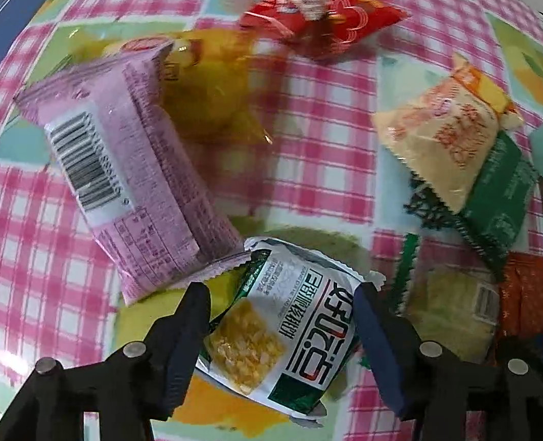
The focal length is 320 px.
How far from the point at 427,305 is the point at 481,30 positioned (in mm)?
255

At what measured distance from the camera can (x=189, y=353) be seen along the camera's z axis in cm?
8.5

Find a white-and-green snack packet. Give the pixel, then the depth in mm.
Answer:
(281,328), 115 mm

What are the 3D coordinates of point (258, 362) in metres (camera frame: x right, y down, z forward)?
(-0.005, 0.053, 0.109)

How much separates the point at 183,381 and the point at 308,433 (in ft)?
0.298

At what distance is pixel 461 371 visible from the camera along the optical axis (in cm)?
6.3

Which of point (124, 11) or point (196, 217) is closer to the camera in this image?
point (196, 217)

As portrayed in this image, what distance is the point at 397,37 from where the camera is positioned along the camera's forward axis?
18.7 cm

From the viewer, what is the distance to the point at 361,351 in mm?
142

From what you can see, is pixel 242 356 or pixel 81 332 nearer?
pixel 242 356

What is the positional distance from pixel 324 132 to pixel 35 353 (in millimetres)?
205

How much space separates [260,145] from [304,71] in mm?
59

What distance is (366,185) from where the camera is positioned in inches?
6.39

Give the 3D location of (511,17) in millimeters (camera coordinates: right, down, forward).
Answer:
(269, -226, 217)

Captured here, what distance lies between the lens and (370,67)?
0.180 m

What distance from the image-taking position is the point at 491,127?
14.0 centimetres

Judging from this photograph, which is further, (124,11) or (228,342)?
(124,11)

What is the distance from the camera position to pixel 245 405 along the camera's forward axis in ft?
0.432
